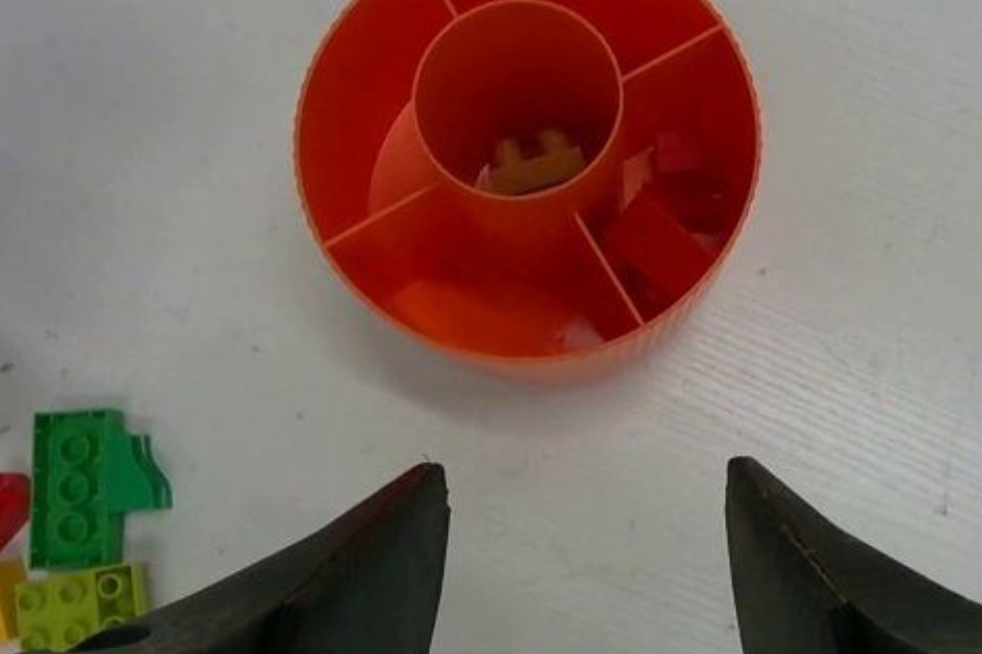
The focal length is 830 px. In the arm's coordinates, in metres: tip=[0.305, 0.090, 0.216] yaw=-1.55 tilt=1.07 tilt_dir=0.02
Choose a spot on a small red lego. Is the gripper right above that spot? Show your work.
Small red lego: pixel (1, 500)
Where the gripper would land: (606, 513)
Error right in the picture: about -0.241 m
Error up in the picture: about 0.006 m
Picture right, in the arm's axes = (cos(yaw), sin(yaw)) = (cos(-1.55), sin(-1.55)) = (0.021, -1.000)
Picture up, in the arm's axes = (-sin(yaw), cos(yaw)) = (1.000, 0.021)
Move = error right * picture right + error up * picture up = -0.241 * (0.021, -1.000) + 0.006 * (1.000, 0.021) = (0.001, 0.241) m
Goal = tip + move = (0.305, 0.090) + (0.001, 0.241) = (0.306, 0.331) m
Distance to move = sqrt(0.001^2 + 0.241^2) = 0.241 m
Lined up (within 0.02 m)? 0.241 >= 0.02, so no
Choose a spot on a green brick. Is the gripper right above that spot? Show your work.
Green brick: pixel (65, 607)
Where the gripper would land: (606, 513)
Error right in the picture: about -0.209 m
Error up in the picture: about -0.035 m
Picture right, in the arm's axes = (cos(yaw), sin(yaw)) = (cos(-1.55), sin(-1.55)) = (0.021, -1.000)
Picture up, in the arm's axes = (-sin(yaw), cos(yaw)) = (1.000, 0.021)
Move = error right * picture right + error up * picture up = -0.209 * (0.021, -1.000) + (-0.035) * (1.000, 0.021) = (-0.039, 0.208) m
Goal = tip + move = (0.305, 0.090) + (-0.039, 0.208) = (0.266, 0.298) m
Distance to move = sqrt((-0.039)^2 + 0.208^2) = 0.212 m
Lined up (within 0.02 m)? 0.212 >= 0.02, so no
